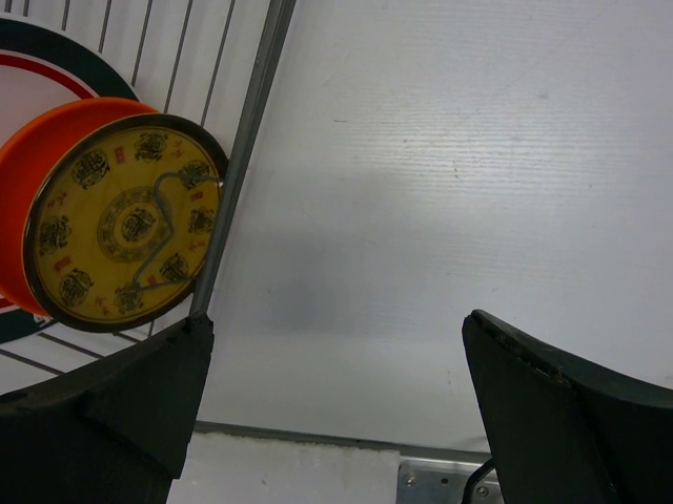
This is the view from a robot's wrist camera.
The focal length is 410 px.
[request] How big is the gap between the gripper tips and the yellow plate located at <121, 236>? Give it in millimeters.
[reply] About 185 mm.
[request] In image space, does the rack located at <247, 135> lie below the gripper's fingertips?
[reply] No.
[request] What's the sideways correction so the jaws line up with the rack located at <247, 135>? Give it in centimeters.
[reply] 6.8 cm left.
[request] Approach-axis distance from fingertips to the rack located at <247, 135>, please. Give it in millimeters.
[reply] About 196 mm.
